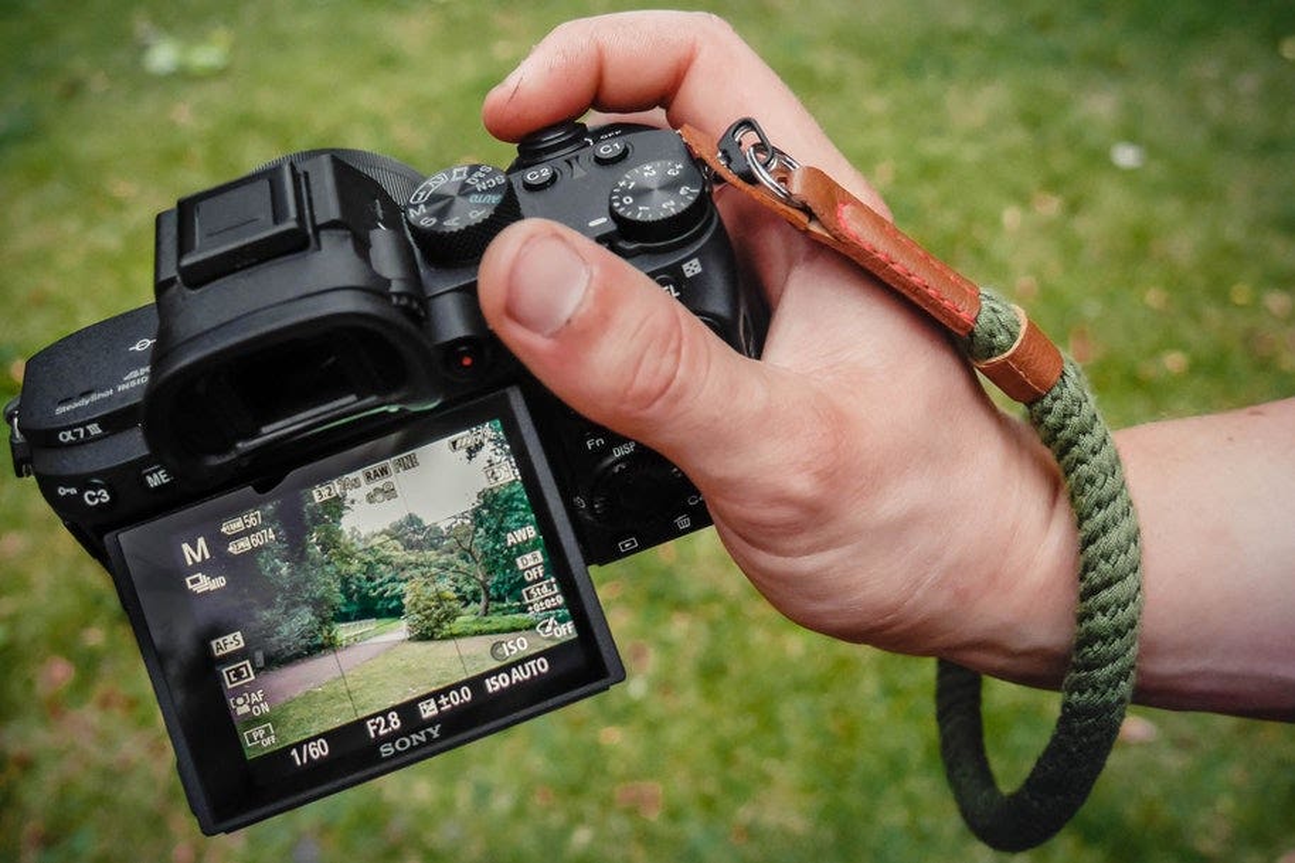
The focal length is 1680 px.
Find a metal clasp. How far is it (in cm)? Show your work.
Location: (757, 159)
Endpoints: (728, 126), (804, 207)
Size in pixels = √((804 - 728)² + (207 - 126)²) = 111 px
Physical size ≈ 1.9 cm
Depth = focal length · physical size / size in pixels = 1680 · 1.9 / 111 = 28.8 cm
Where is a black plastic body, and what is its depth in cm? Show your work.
Location: (349, 345)
Endpoints: (14, 407), (757, 294)
Size in pixels = √((757 - 14)² + (407 - 294)²) = 752 px
Physical size ≈ 12.3 cm
Depth = focal length · physical size / size in pixels = 1680 · 12.3 / 752 = 27.5 cm
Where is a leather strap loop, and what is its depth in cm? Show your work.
Location: (1071, 454)
Endpoints: (748, 119), (1100, 771)
Size in pixels = √((1100 - 748)² + (771 - 119)²) = 741 px
Physical size ≈ 12.5 cm
Depth = focal length · physical size / size in pixels = 1680 · 12.5 / 741 = 28.3 cm
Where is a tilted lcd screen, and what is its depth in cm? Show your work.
Location: (363, 611)
Endpoints: (146, 649), (580, 568)
Size in pixels = √((580 - 146)² + (649 - 568)²) = 441 px
Physical size ≈ 7.4 cm
Depth = focal length · physical size / size in pixels = 1680 · 7.4 / 441 = 28.2 cm
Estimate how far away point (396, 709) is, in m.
0.284
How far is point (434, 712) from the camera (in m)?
0.284
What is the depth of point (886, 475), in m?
0.279
